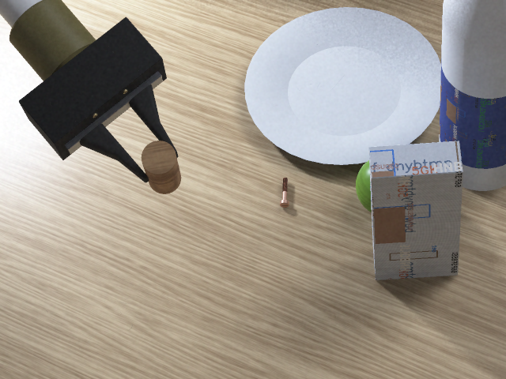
| Euclidean distance the cylinder at (161, 166) to the box at (416, 209) | 24 cm |
| the bolt at (284, 200) farther than the cylinder at (161, 166) by | 24 cm |
| depth order the plate at (343, 84) vs the box at (416, 209) - farther | The plate |
